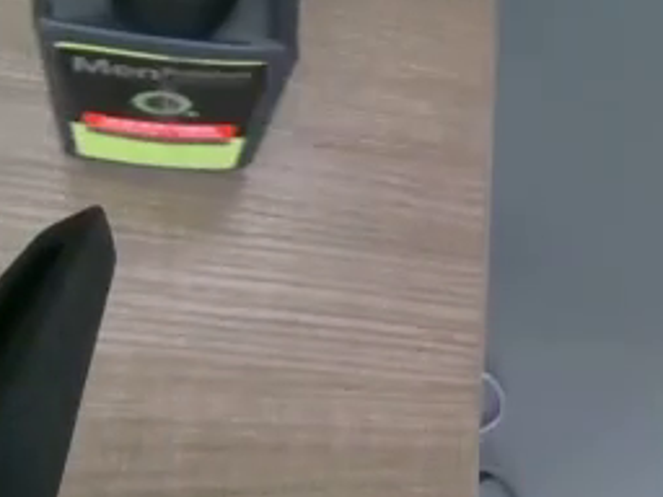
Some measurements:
Looking through the camera, pixel (545, 141) is about 115.8cm away.
In camera coordinates, pixel (123, 446) has a depth of 27.3cm.
Pixel (314, 405) has a depth from the camera of 29.0cm.
Between pixel (314, 314) and pixel (123, 446), the distance is 7.7cm.
Measured from the camera, the closer of pixel (389, 254) and pixel (578, 63) is pixel (389, 254).
Pixel (314, 314) sits 29.7cm from the camera.
